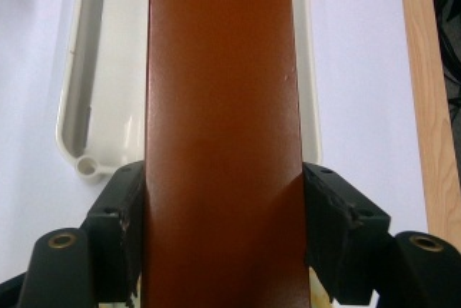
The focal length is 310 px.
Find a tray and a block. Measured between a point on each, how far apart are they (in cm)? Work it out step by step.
Tray: at (70, 106), depth ≈ 22.7 cm
Block: at (222, 143), depth ≈ 9.1 cm
Offset in the image plane ≈ 10.5 cm
Depth offset = 22.7 - 9.1 = 13.6 cm
Distance = √(offset in the image plane² + depth offset²) = √(10.5² + 13.6²) = 17.2 cm
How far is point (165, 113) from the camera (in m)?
0.094
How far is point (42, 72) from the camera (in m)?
0.254
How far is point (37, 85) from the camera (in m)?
0.251
